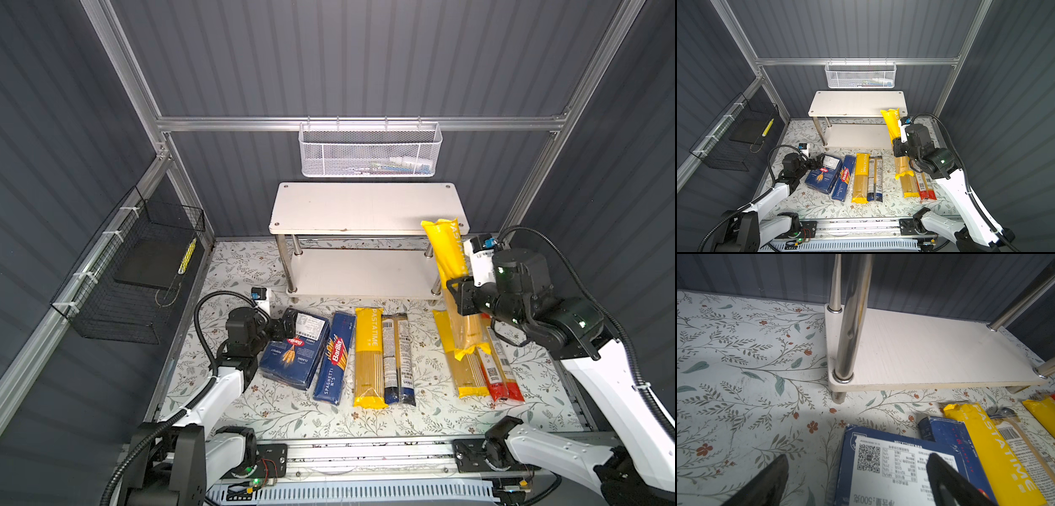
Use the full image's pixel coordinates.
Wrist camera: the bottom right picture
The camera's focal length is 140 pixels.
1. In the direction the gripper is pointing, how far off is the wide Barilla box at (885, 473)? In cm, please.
2.1 cm.
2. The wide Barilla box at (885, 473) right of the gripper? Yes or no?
Yes.
